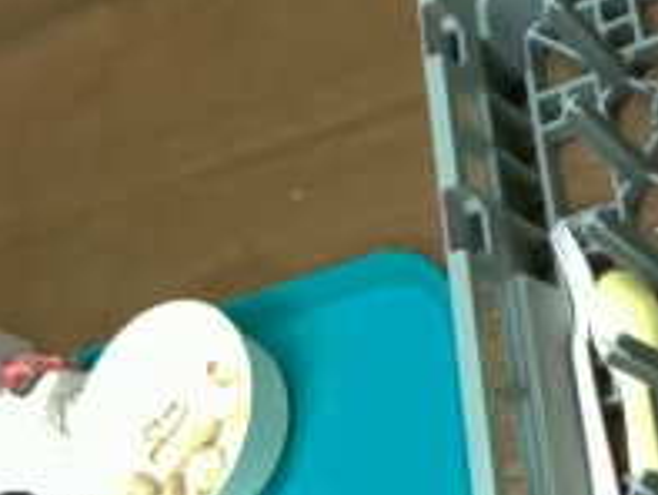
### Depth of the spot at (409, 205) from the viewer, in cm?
About 59.8 centimetres

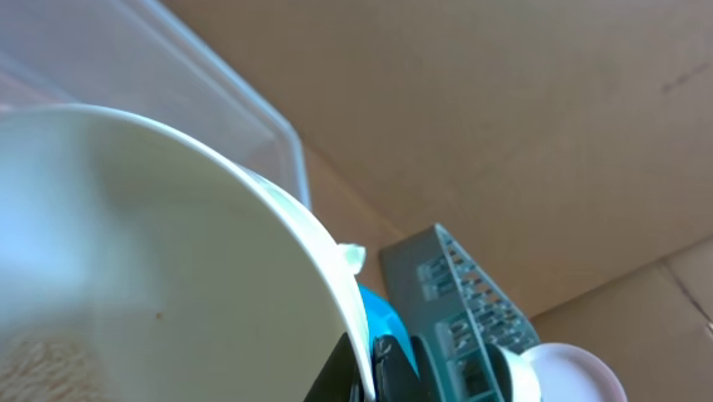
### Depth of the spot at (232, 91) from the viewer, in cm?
About 31.8 centimetres

